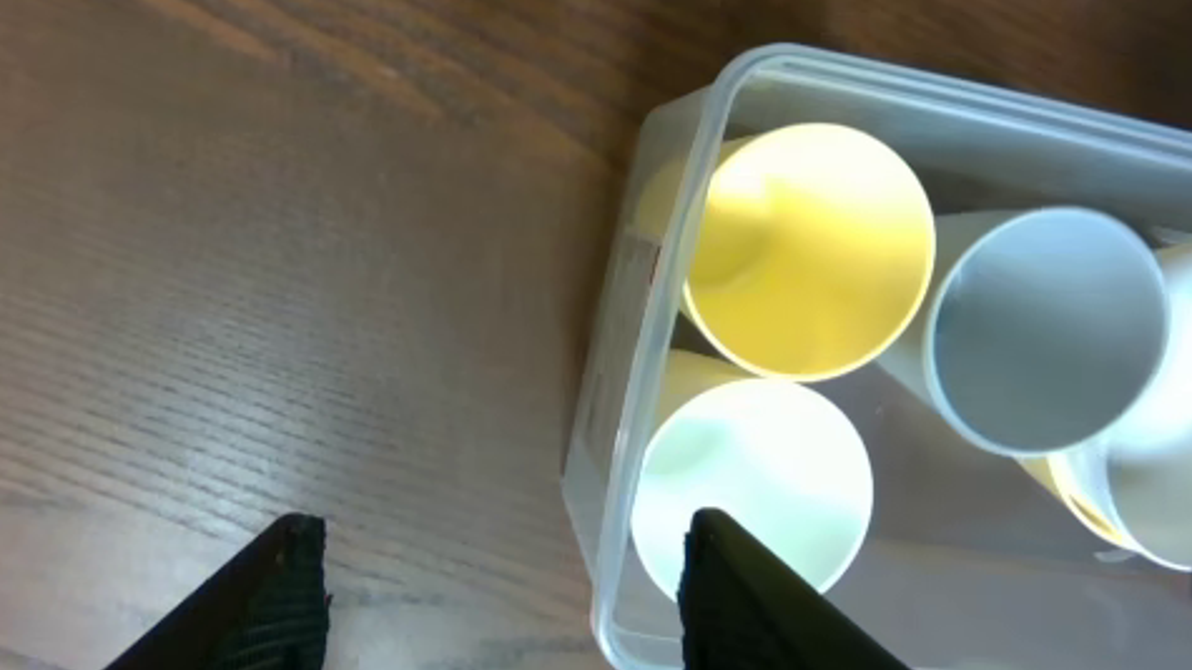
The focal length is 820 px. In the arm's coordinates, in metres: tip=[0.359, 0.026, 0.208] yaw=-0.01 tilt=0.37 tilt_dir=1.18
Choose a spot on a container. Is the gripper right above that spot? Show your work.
Container: at (1045, 626)
Where the gripper would land: (400, 290)
Offset right in the picture ≈ 0.294 m
Offset up in the picture ≈ -0.156 m
Picture right, in the arm's axes = (cos(yaw), sin(yaw)) = (cos(-0.01), sin(-0.01)) = (1.000, -0.010)
Picture up, in the arm's axes = (-sin(yaw), cos(yaw)) = (0.010, 1.000)
Move = offset right × picture right + offset up × picture up = 0.294 × (1.000, -0.010) + (-0.156) × (0.010, 1.000) = (0.292, -0.159) m
Target = tip + move = (0.359, 0.026) + (0.292, -0.159) = (0.651, -0.133) m
Distance to move = √(0.292² + (-0.159)²) = 0.332 m
Lined up (within 0.02 m)? 0.332 ≥ 0.02, so no
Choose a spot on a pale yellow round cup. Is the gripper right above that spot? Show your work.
Pale yellow round cup: at (816, 237)
Where the gripper would land: (400, 290)
Offset right in the picture ≈ 0.144 m
Offset up in the picture ≈ 0.024 m
Picture right, in the arm's axes = (cos(yaw), sin(yaw)) = (cos(-0.01), sin(-0.01)) = (1.000, -0.010)
Picture up, in the arm's axes = (-sin(yaw), cos(yaw)) = (0.010, 1.000)
Move = offset right × picture right + offset up × picture up = 0.144 × (1.000, -0.010) + 0.024 × (0.010, 1.000) = (0.144, 0.023) m
Target = tip + move = (0.359, 0.026) + (0.144, 0.023) = (0.503, 0.049) m
Distance to move = √(0.144² + 0.023²) = 0.146 m
Lined up (within 0.02 m)? 0.146 ≥ 0.02, so no
